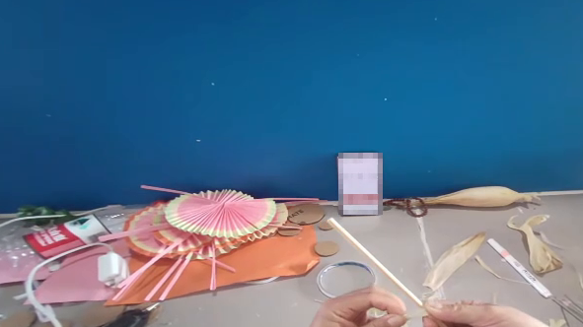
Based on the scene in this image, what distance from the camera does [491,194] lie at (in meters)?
0.52

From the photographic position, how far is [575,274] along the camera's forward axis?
1.188 feet

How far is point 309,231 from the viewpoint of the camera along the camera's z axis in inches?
21.99

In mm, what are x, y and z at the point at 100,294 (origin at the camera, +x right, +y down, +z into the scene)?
(-264, 252, 506)

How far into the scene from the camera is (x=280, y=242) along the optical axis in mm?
539

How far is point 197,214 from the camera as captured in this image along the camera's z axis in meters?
0.55

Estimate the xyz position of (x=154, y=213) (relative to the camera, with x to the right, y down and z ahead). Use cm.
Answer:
(-22.1, 11.6, 60.2)

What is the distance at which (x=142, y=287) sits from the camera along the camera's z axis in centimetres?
50.4

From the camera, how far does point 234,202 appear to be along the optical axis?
0.58 m

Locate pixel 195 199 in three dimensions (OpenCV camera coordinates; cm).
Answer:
(-15.3, 8.4, 58.6)

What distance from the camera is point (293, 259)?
1.627 feet

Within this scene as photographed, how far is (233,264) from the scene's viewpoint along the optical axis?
0.51 m

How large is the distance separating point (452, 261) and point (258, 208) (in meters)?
0.34

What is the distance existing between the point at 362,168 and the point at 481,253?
275mm
